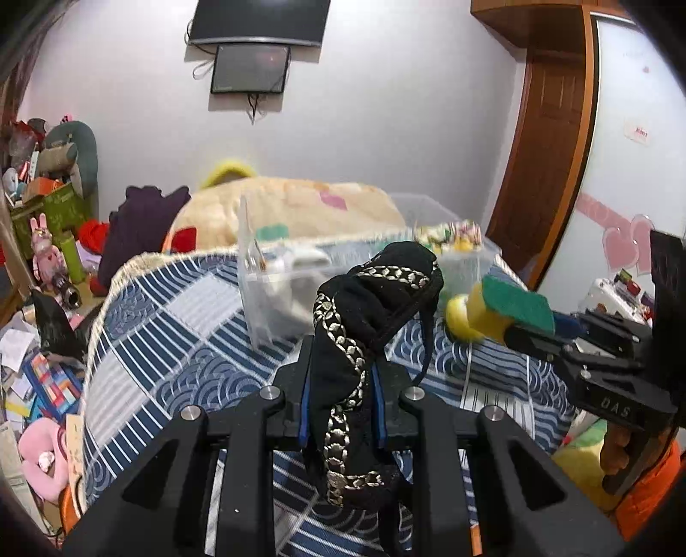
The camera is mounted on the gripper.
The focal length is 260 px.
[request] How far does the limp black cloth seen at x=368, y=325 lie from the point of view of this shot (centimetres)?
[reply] Approximately 10.3 centimetres.
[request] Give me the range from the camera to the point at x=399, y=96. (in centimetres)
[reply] About 129.4 centimetres.
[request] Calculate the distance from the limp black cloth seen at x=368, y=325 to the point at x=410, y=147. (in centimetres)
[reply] Around 171.5 centimetres.
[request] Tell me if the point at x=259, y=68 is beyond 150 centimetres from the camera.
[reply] no
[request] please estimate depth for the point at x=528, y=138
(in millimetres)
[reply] Approximately 1485 millimetres.
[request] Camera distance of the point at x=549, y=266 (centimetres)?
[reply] About 106.3 centimetres from the camera.
